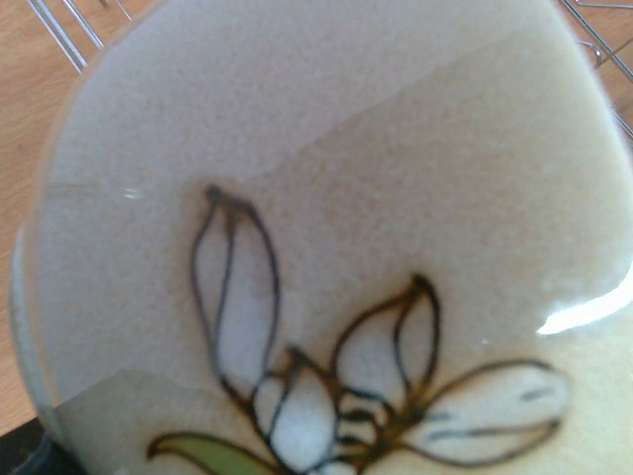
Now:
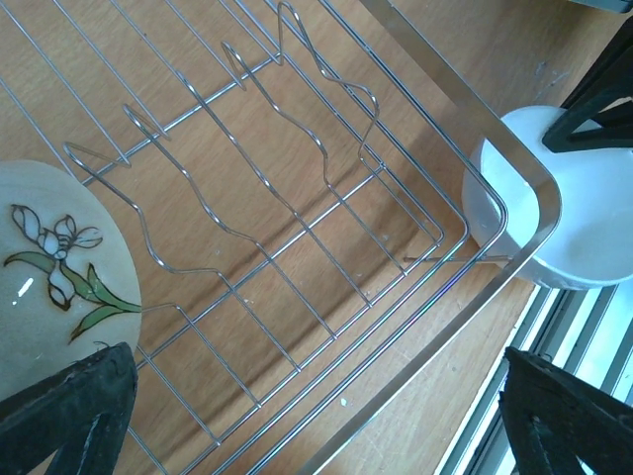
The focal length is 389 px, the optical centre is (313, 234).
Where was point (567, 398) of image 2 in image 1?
on the gripper
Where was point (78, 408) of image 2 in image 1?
on the gripper
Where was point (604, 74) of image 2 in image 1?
out of view
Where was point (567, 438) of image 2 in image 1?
on the gripper
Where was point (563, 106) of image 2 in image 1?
out of view
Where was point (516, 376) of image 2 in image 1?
on the gripper
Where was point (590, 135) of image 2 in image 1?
out of view
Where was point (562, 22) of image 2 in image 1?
out of view
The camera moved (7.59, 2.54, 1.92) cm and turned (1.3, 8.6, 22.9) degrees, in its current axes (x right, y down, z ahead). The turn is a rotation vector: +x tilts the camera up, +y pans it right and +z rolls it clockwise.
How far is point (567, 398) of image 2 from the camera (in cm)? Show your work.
Same point in image 1: it moves with the camera, so can't triangulate
Depth: about 6.9 cm
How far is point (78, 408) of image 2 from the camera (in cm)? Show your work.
Same point in image 1: it moves with the camera, so can't triangulate
Depth: about 7.4 cm
